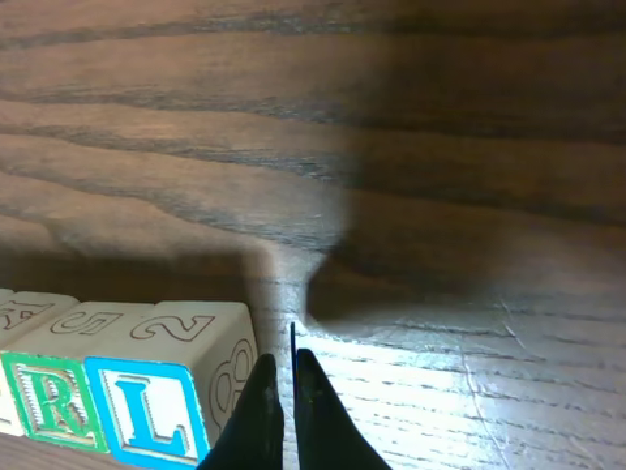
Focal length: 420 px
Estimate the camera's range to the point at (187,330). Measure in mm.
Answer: 101
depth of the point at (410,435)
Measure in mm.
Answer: 111
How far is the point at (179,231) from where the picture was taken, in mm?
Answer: 112
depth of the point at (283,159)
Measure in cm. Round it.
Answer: 10
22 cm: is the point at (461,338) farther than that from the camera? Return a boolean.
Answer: false
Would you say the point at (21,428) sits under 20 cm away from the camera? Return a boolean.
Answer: true
